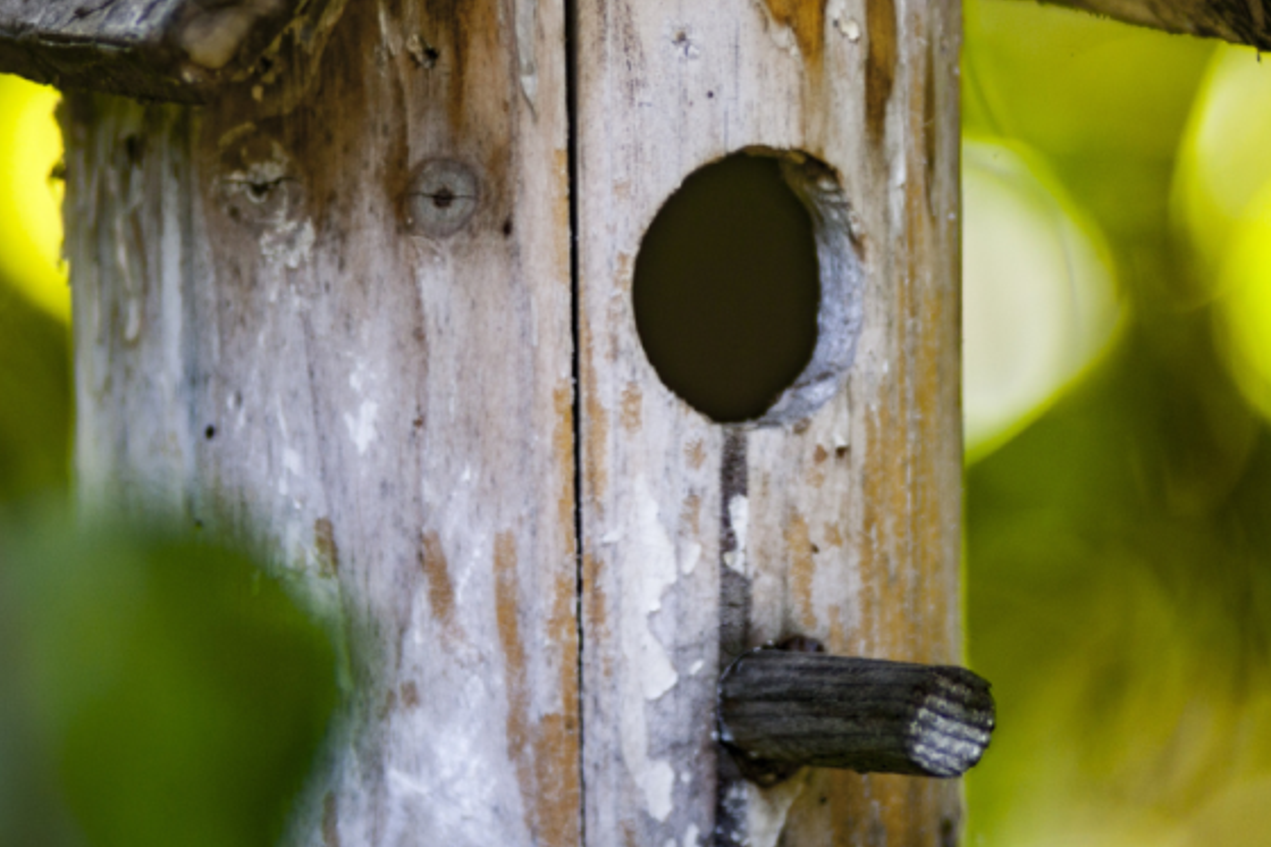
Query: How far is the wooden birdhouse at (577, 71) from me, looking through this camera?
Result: 36.2 centimeters
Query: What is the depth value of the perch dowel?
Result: 34.4 centimeters
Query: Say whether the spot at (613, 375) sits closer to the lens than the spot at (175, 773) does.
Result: nope
